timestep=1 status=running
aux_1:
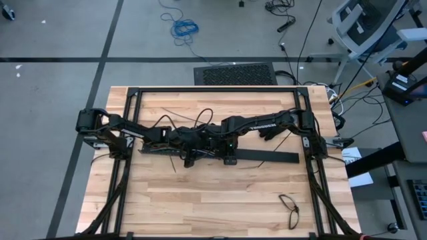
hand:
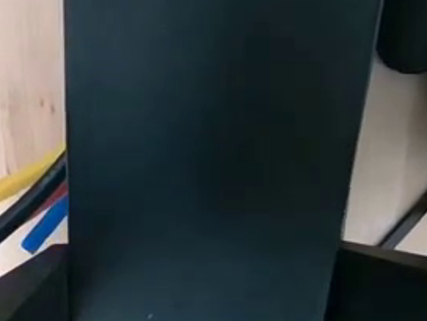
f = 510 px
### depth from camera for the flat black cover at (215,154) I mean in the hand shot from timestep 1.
3.4 inches

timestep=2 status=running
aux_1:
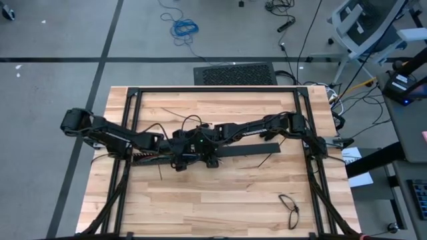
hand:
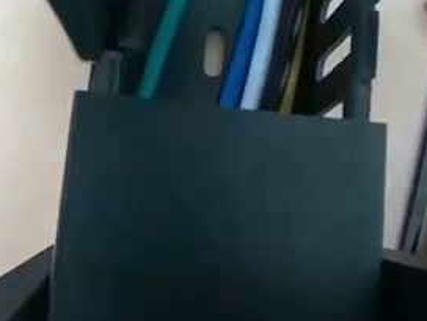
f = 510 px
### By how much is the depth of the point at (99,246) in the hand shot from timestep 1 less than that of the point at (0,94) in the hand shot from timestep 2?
1.7 inches

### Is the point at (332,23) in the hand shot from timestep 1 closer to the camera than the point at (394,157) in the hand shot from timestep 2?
Yes

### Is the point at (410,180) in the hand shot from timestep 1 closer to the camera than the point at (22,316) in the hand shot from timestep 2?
No

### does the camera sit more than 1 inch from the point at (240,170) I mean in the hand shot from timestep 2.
Yes

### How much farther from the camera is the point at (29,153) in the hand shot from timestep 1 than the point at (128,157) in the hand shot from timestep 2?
2.4 inches

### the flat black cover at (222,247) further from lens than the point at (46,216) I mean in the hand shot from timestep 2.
No

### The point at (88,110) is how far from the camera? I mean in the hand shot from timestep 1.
3.3 inches

